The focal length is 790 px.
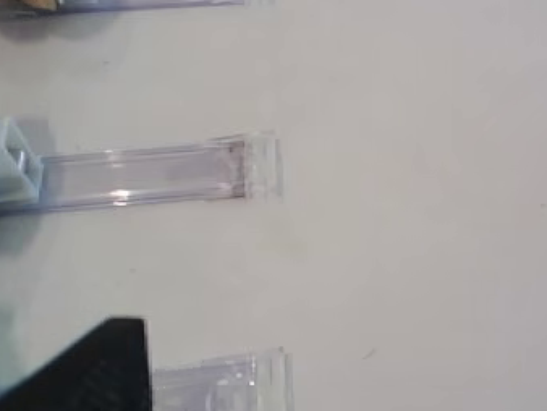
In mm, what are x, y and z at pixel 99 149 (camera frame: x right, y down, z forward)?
(-89, -29, 425)

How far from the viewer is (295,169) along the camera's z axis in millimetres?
405

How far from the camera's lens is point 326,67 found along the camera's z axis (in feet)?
1.470

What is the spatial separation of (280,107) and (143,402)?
0.323 m

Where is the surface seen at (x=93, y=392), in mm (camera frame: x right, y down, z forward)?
(-22, 23, 102)

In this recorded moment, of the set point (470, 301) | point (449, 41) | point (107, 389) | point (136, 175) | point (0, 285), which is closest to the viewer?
point (107, 389)

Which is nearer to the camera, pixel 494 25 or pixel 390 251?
pixel 390 251

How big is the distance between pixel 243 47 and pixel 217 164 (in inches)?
3.46

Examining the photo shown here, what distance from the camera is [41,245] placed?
0.391m

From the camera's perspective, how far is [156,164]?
41.6 centimetres

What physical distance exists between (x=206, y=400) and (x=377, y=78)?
0.204 meters

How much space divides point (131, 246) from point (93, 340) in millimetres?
278

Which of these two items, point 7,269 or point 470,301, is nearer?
point 470,301

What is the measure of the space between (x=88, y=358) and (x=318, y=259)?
0.270 m

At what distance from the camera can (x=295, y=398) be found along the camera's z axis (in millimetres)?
331

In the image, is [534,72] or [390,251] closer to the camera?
[390,251]

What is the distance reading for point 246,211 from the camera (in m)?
0.392

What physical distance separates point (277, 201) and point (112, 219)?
0.263 feet

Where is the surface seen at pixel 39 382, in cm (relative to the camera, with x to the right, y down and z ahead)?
(-2.8, 2.1, 10.0)

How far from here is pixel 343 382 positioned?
0.333 metres

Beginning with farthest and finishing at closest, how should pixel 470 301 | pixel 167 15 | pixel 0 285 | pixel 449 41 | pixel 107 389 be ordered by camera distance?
pixel 167 15 > pixel 449 41 > pixel 0 285 > pixel 470 301 > pixel 107 389

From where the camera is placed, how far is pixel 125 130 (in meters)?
0.432

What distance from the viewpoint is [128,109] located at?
0.441m
